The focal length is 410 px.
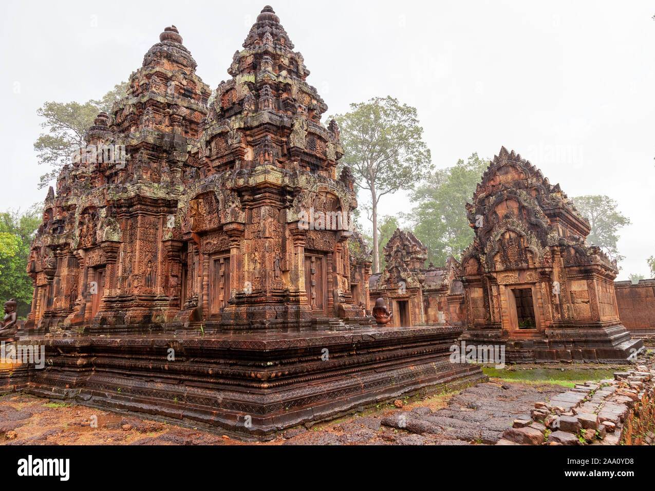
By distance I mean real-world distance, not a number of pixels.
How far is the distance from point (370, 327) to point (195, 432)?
182 inches

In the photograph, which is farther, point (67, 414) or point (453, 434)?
point (67, 414)

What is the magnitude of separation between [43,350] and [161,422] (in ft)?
14.8

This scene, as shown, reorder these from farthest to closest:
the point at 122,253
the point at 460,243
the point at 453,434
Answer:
the point at 460,243, the point at 122,253, the point at 453,434

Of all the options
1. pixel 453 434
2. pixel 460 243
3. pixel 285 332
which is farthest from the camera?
pixel 460 243

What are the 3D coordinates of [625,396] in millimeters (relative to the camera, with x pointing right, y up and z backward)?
(4000, -2027, -5460)

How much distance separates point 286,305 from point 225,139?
4262mm

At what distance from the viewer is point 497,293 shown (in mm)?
13040

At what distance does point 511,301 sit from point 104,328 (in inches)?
477

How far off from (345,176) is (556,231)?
702cm

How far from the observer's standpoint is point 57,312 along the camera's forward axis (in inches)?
632

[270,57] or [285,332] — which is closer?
[285,332]

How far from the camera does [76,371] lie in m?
7.29

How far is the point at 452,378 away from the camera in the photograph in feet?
24.8

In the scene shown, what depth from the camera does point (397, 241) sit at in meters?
21.5

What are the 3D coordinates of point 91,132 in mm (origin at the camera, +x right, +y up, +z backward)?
(-9675, 4628, -16613)

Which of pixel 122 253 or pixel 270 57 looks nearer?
pixel 270 57

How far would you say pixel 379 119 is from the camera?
2970 centimetres

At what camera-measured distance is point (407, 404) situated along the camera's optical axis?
6.06 meters

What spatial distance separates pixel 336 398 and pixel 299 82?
784 cm

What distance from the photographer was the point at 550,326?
1205cm

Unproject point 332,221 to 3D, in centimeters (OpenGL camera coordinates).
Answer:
(12, 56, -927)

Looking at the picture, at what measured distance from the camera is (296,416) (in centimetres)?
465
